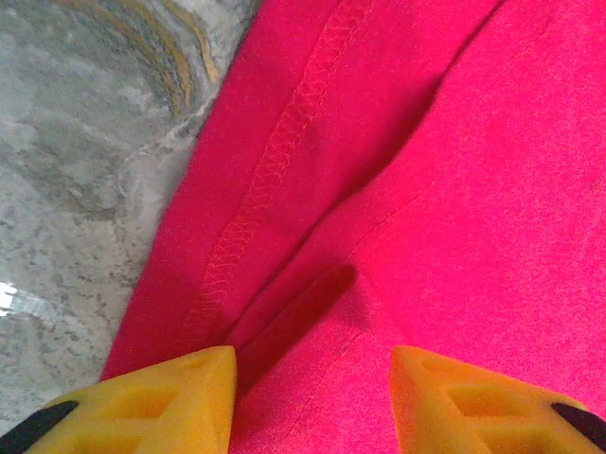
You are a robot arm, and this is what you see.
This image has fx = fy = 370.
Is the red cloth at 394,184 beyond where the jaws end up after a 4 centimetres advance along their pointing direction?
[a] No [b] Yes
a
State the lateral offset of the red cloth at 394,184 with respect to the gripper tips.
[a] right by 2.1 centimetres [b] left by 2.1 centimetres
a
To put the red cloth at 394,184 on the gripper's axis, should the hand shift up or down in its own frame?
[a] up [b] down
a
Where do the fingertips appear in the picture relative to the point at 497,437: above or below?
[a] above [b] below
a
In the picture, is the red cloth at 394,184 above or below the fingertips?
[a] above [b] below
a
